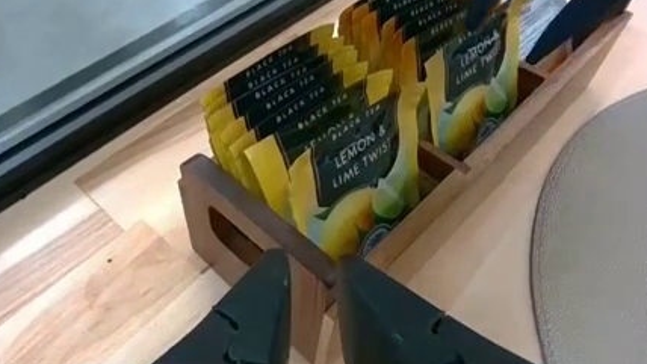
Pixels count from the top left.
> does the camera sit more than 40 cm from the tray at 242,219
no
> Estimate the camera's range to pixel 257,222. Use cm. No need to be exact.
16 cm
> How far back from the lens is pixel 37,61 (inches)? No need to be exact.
62 in
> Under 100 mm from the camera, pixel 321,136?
no
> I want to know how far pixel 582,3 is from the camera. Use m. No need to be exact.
0.16 m
